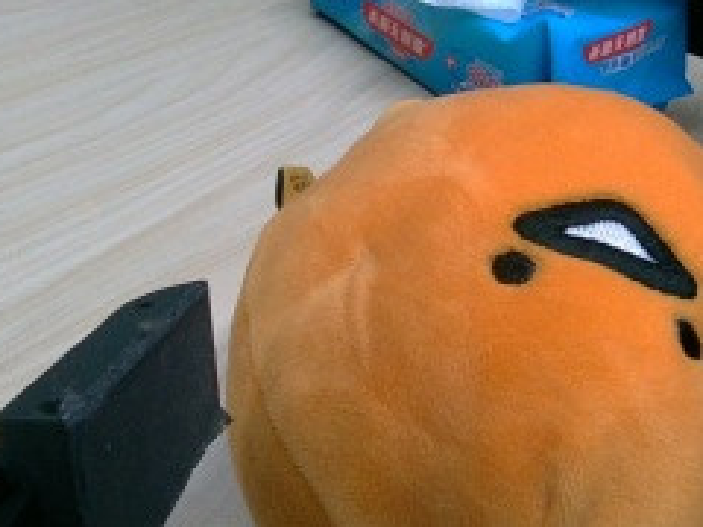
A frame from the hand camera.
Measured from the camera, the farther of the spot at 344,65 and the orange plush at 511,373 is the spot at 344,65.
Measured from the camera, the farther of the spot at 683,361 and the spot at 106,226 is the spot at 106,226.
Measured from the camera, the farther of the spot at 282,54 and the spot at 121,221 is the spot at 282,54.
Looking through the camera, the spot at 458,358 is about 8 cm away.
From where the picture was taken, the spot at 355,525 is about 8 cm away.
The Euclidean distance from the orange plush at 511,373 to the spot at 282,54 measures 32 cm.
The vector from the spot at 106,226 to the spot at 344,65 has a length of 17 cm.
